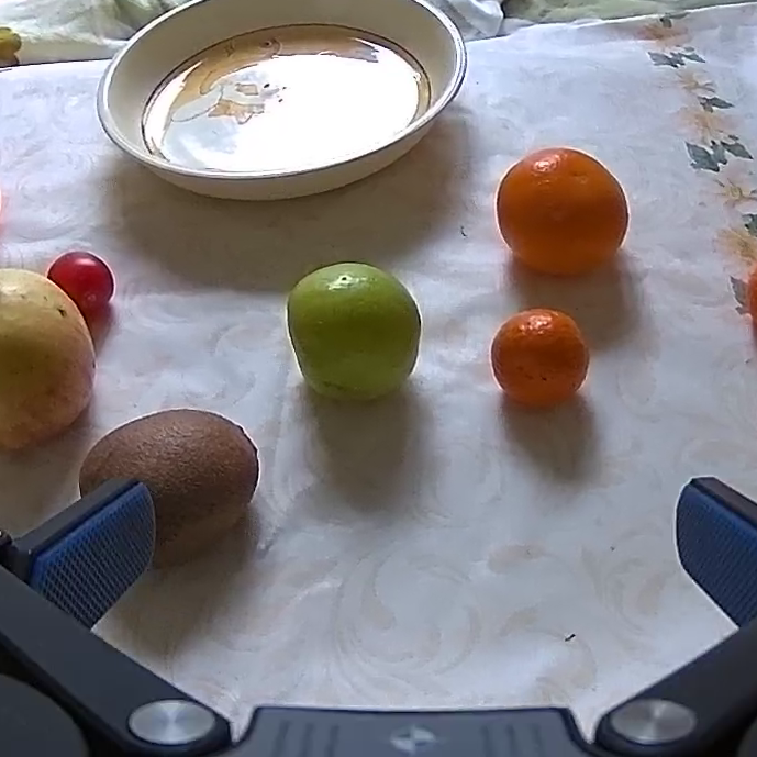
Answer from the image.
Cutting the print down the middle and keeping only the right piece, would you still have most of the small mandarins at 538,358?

yes

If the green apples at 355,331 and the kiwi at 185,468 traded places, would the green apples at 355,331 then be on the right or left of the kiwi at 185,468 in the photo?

left

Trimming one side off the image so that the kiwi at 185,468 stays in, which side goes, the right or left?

right

